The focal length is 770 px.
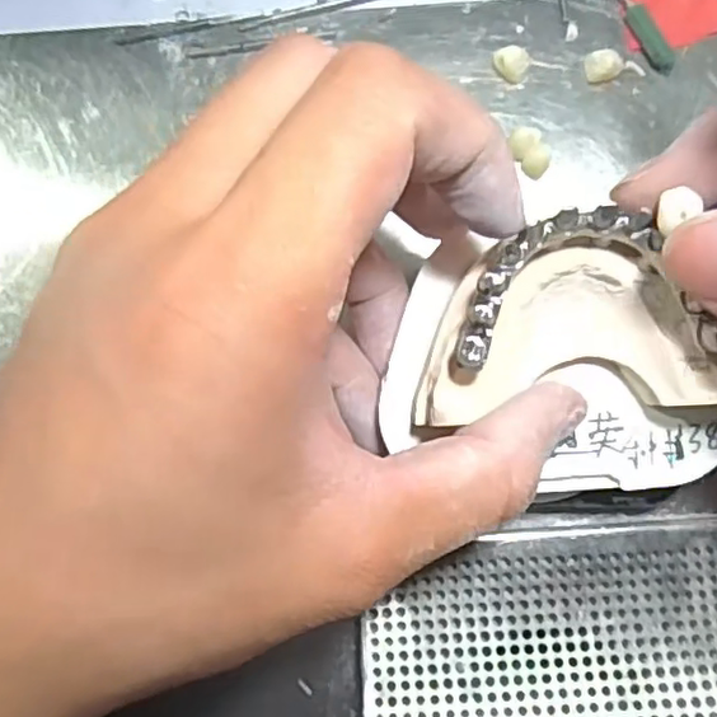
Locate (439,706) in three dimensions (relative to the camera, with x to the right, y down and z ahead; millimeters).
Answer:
(20, 85, 192)

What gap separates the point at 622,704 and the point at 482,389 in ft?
0.29

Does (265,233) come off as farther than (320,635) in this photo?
No

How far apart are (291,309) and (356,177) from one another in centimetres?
2.2

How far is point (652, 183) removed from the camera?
0.492 feet

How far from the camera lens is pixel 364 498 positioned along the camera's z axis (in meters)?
0.14

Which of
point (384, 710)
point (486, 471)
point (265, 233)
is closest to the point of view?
point (265, 233)

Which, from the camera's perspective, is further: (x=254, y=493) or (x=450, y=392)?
(x=450, y=392)

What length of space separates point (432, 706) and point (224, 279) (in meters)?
0.13

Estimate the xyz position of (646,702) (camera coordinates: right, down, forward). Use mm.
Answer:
(70, 83, 190)

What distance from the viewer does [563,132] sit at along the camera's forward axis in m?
0.22

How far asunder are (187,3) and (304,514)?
16.9 cm

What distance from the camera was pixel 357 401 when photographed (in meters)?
0.18

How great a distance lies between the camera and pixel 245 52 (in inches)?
8.73

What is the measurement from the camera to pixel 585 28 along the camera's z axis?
0.719 ft

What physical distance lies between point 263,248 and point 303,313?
1.2 cm

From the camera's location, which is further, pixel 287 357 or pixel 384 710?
pixel 384 710

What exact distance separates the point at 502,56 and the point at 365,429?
0.11 metres

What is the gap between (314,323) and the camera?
0.389ft

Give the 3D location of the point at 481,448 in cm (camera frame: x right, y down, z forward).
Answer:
(2.4, 1.7, 14.9)

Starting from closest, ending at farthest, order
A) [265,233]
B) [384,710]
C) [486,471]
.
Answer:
1. [265,233]
2. [486,471]
3. [384,710]

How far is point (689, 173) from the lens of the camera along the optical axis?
14.8cm

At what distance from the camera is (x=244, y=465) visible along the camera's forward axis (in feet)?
0.39
